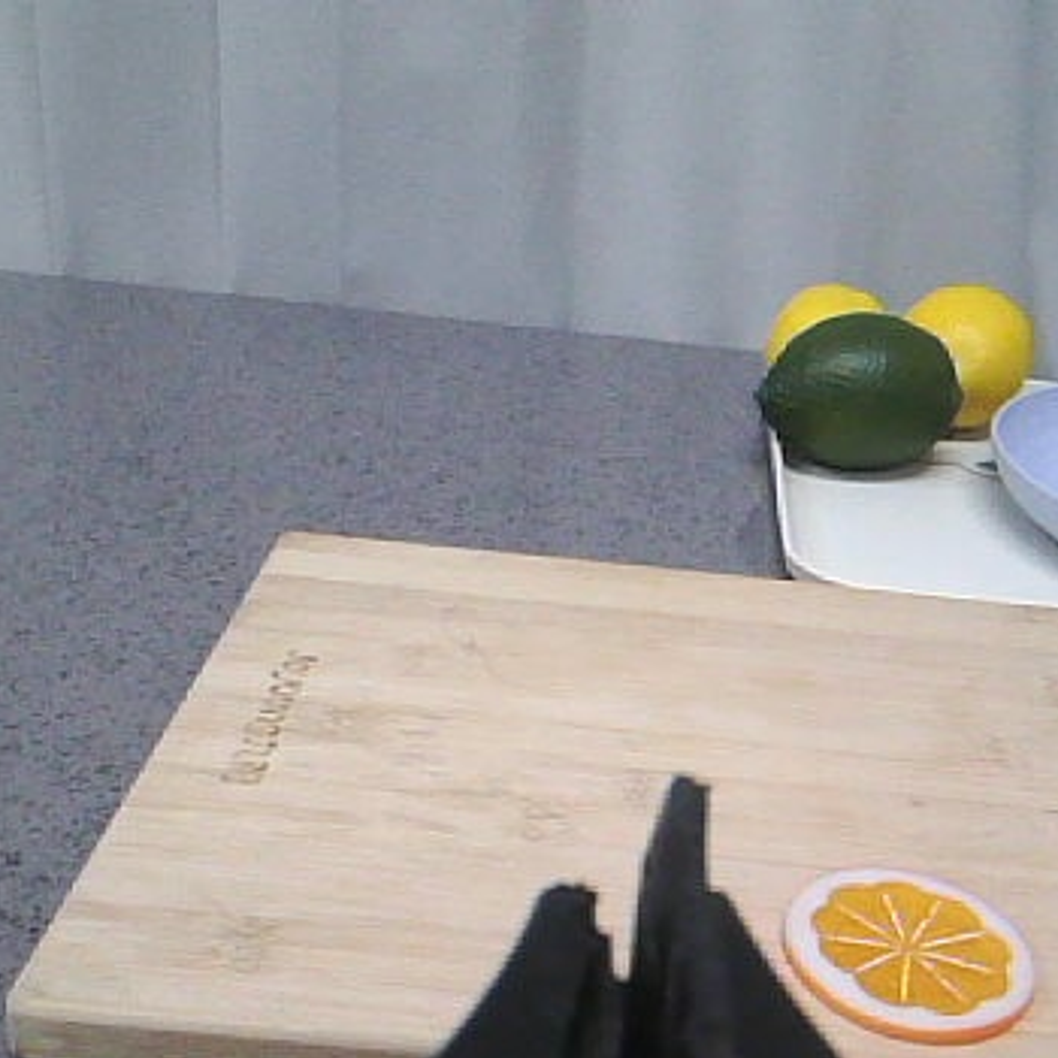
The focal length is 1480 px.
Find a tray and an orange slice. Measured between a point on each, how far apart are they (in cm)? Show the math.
Tray: pixel (926, 530), depth ≈ 61.4 cm
Orange slice: pixel (899, 950), depth ≈ 34.4 cm
Difference in the image plane ≈ 13.3 cm
Depth difference = 61.4 - 34.4 = 27.0 cm
Distance = √(difference in the image plane² + depth difference²) = √(13.3² + 27.0²) = 30.1 cm
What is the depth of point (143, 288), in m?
0.807
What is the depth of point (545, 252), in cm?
79.5
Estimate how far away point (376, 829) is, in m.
0.374
